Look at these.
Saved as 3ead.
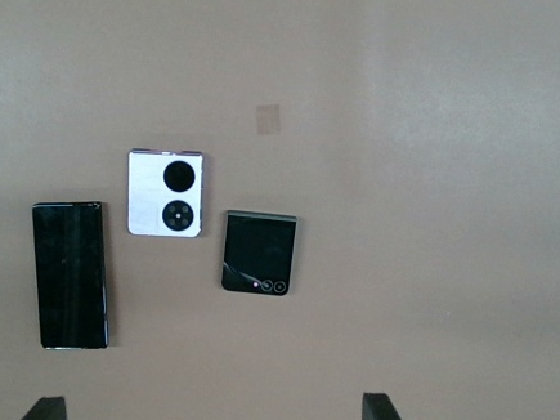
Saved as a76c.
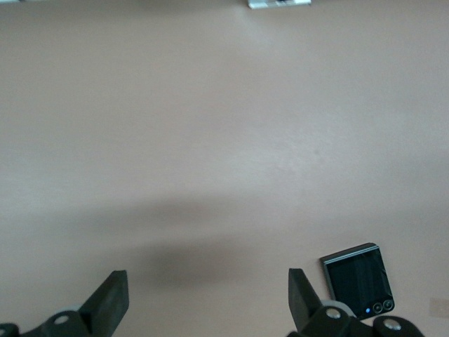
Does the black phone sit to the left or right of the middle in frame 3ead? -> left
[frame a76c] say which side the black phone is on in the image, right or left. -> right
